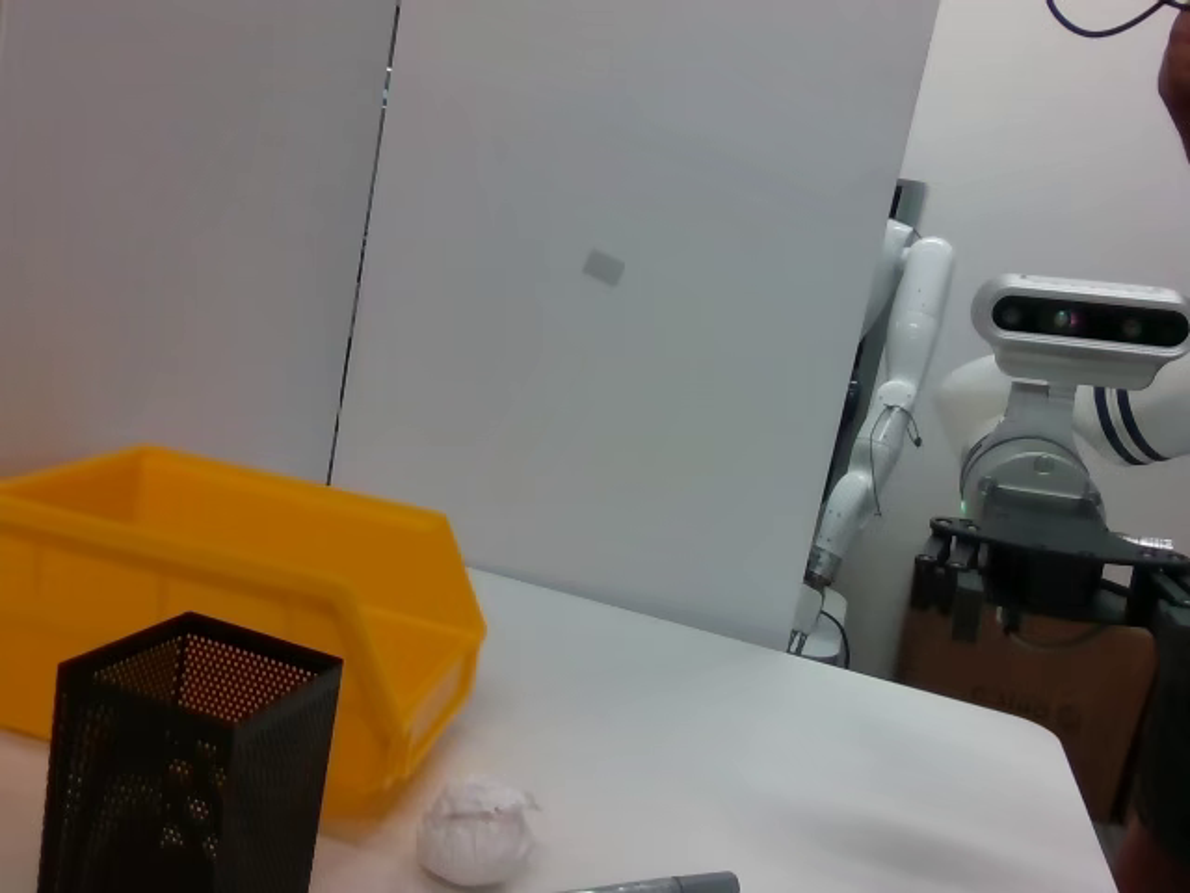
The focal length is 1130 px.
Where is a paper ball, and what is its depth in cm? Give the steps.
Pixel: (478, 828)
Edges: (421, 831), (529, 837)
Apparent span = √((529 - 421)² + (837 - 831)²) = 108 px
Actual span ≈ 4.7 cm
Depth = focal length · actual span / apparent span = 1130 · 4.7 / 108 = 49.2 cm
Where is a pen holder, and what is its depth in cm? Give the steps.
Pixel: (186, 763)
Edges: (51, 747), (325, 772)
Apparent span = √((325 - 51)² + (772 - 747)²) = 275 px
Actual span ≈ 9.6 cm
Depth = focal length · actual span / apparent span = 1130 · 9.6 / 275 = 39.4 cm
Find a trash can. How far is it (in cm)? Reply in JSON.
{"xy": [224, 577], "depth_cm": 50.2}
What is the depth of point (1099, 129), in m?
2.620
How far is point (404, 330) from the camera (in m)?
0.934
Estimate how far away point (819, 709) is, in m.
0.773
